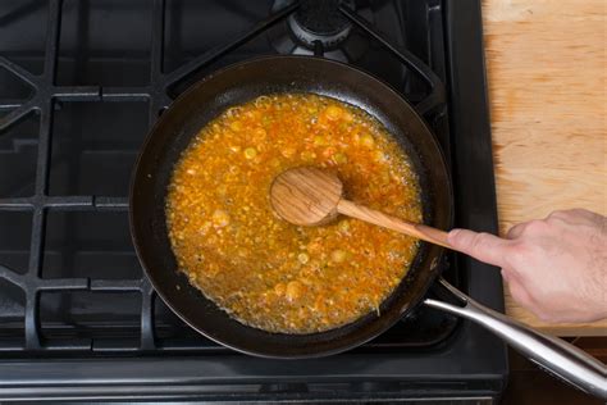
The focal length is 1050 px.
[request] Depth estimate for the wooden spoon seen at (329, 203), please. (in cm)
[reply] 96.1 cm
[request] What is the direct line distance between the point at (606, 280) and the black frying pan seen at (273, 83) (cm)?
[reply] 37.8 cm
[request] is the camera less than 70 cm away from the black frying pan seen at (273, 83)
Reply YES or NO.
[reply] NO
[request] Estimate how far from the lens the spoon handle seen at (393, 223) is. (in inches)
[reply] 36.5 in
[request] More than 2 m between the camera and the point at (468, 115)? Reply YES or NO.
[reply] NO
